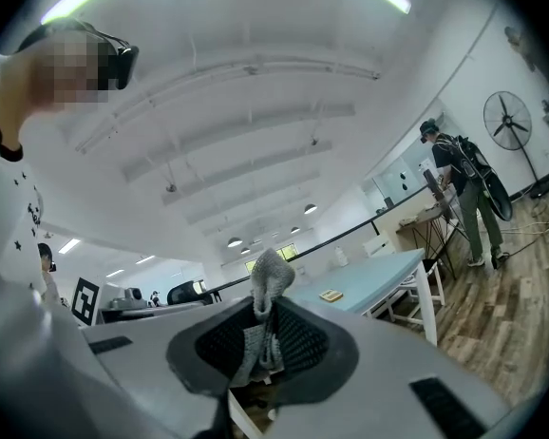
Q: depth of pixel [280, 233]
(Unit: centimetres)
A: ~764.8 cm
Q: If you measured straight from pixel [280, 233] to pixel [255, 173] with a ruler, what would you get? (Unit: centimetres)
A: ~414.1 cm
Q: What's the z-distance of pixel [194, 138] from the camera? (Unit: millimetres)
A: ~2295 mm
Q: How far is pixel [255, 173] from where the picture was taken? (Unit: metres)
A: ~4.216 m
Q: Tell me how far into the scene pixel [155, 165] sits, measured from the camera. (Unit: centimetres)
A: ~208.7 cm
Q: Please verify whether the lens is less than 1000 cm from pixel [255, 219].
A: Yes
